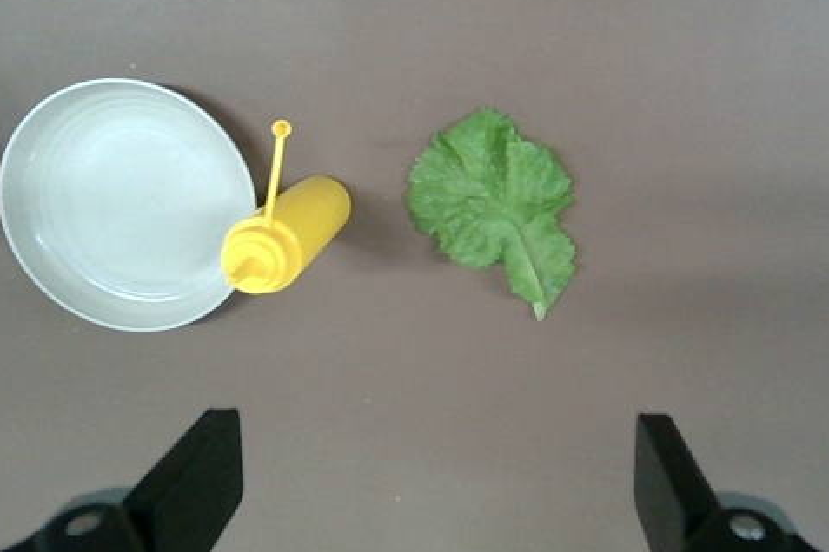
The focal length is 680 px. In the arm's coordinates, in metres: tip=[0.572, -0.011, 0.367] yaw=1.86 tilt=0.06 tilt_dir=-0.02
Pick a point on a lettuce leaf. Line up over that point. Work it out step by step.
Lettuce leaf: pixel (487, 190)
Spot straight below the gripper: (478, 185)
Gap right in the image: about 0.007 m
Gap up in the image: about -0.004 m
Image right, in the arm's axes = (cos(yaw), sin(yaw)) = (cos(1.86), sin(1.86)) = (-0.285, 0.958)
Image up, in the arm's axes = (-sin(yaw), cos(yaw)) = (-0.958, -0.285)
Move = gap right * image right + gap up * image up = 0.007 * (-0.285, 0.958) + (-0.004) * (-0.958, -0.285) = (0.002, 0.008) m
New position = tip + move = (0.572, -0.011) + (0.002, 0.008) = (0.574, -0.003) m
Length of the move = sqrt(0.002^2 + 0.008^2) = 0.008 m
Lined up already (within 0.02 m)? 0.008 < 0.02, so yes
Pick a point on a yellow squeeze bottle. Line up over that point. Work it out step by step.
Yellow squeeze bottle: pixel (270, 247)
Spot straight below the gripper: (478, 185)
Gap right in the image: about -0.116 m
Gap up in the image: about -0.011 m
Image right, in the arm's axes = (cos(yaw), sin(yaw)) = (cos(1.86), sin(1.86)) = (-0.285, 0.958)
Image up, in the arm's axes = (-sin(yaw), cos(yaw)) = (-0.958, -0.285)
Move = gap right * image right + gap up * image up = -0.116 * (-0.285, 0.958) + (-0.011) * (-0.958, -0.285) = (0.044, -0.108) m
New position = tip + move = (0.572, -0.011) + (0.044, -0.108) = (0.616, -0.119) m
Length of the move = sqrt(0.044^2 + (-0.108)^2) = 0.117 m
Lined up already (within 0.02 m)? 0.117 >= 0.02, so no
